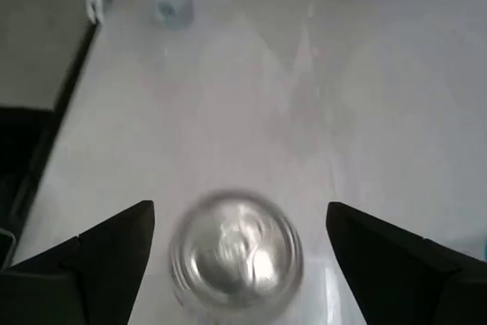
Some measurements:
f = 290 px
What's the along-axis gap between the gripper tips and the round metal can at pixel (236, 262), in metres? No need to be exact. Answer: 0.09 m along the approach axis.
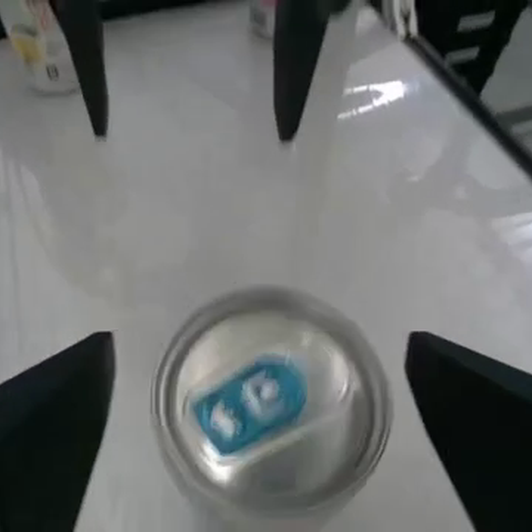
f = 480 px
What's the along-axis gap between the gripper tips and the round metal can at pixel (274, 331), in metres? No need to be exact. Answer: 0.15 m along the approach axis.
